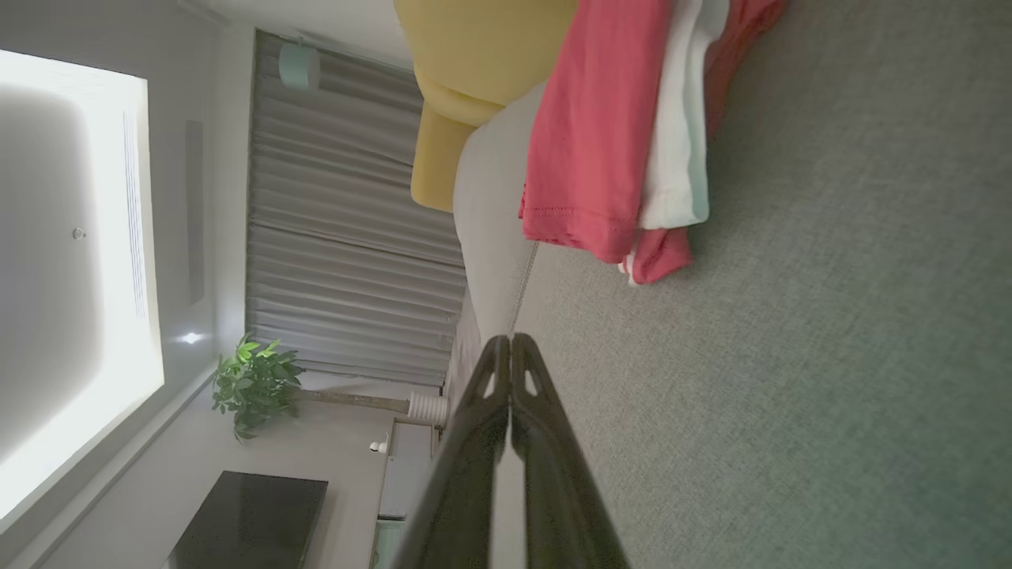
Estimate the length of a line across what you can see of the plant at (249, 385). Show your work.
Actual size ≈ 74.9 cm
Edges: (213, 405), (293, 363)
Size in pixels = √((293 - 213)² + (405 - 363)²) = 90 px
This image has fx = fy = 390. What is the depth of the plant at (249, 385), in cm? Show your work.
Distance from the camera = focal length × actual size / size in pixels = 390 × 74.9 / 90 = 324.6 cm
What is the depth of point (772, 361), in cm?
13.4
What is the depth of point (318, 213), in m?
3.562
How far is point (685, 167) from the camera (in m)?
0.146
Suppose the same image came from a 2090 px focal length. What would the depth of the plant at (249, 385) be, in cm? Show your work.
Distance from the camera = focal length × actual size / size in pixels = 2090 × 74.9 / 90 = 1739.3 cm
